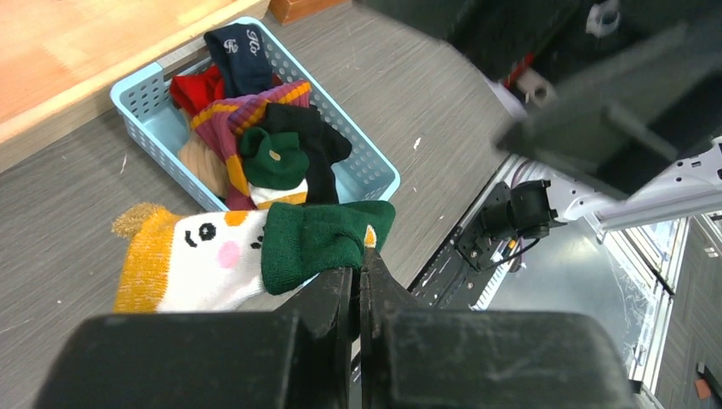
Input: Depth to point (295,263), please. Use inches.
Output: 5.0 inches
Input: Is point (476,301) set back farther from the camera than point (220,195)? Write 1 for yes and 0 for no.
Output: 1
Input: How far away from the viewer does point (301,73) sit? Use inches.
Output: 19.1 inches
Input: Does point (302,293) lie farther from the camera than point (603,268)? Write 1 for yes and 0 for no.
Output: 0
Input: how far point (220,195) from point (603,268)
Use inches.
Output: 32.6 inches
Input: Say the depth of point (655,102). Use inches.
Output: 4.5 inches
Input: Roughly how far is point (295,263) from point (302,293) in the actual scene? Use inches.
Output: 1.4 inches
